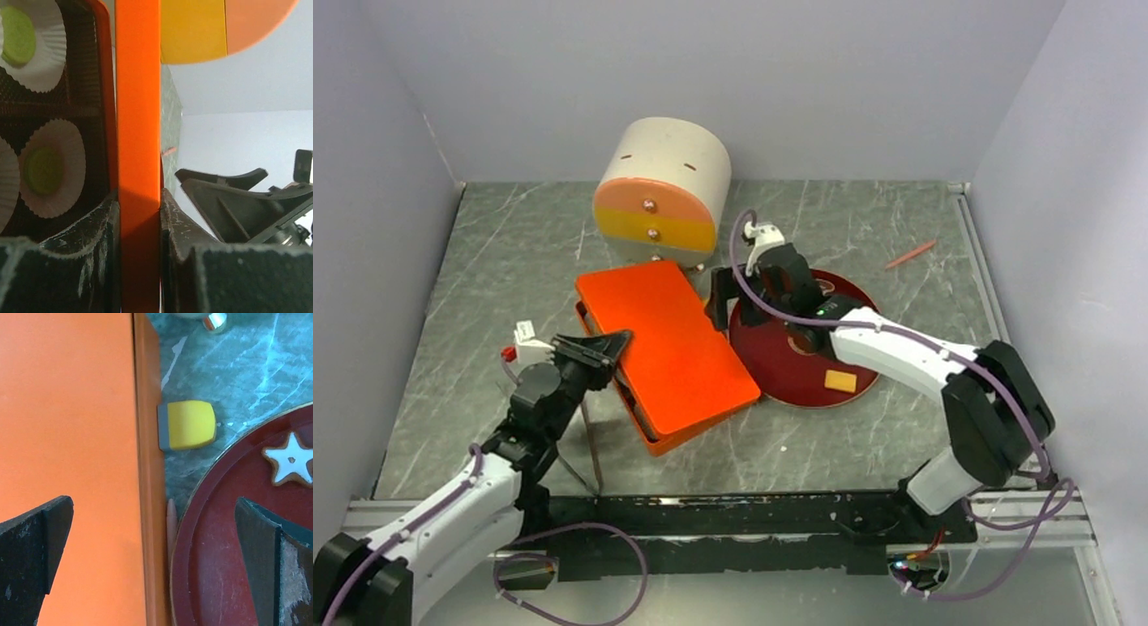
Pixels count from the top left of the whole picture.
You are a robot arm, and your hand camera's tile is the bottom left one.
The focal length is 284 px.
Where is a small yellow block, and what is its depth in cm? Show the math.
Pixel: (188, 423)
Edge pixels: (185, 401), (188, 448)
Span in the image = sqrt((188 - 185)^2 + (448 - 401)^2) = 47 px
Real span: about 4.4 cm
Distance from the camera = focal length * real span / span in the image = 284 * 4.4 / 47 = 26.6 cm
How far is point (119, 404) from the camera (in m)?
0.21
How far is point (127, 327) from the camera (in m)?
0.21
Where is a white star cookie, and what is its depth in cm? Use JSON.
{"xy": [292, 457], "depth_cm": 23.4}
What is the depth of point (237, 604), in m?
0.25
